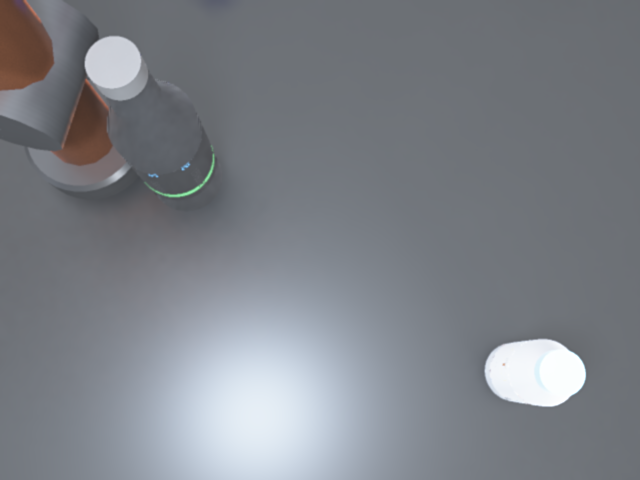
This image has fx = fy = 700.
From the camera's viewpoint, the farther of pixel (535, 400) and pixel (550, 299) is pixel (550, 299).
From the viewpoint of this photo, the bottle seen at (154, 127) is 432 mm away.
The distance separating pixel (16, 142) and the bottle seen at (154, 127) is roughly 115 mm.
The distance from the camera to pixel (240, 435) comes out to 565 mm.
The camera's distance to pixel (516, 11) is greater than its distance to pixel (45, 148) by 161 mm.
Of pixel (506, 12) and pixel (16, 142), the camera is closer to pixel (16, 142).
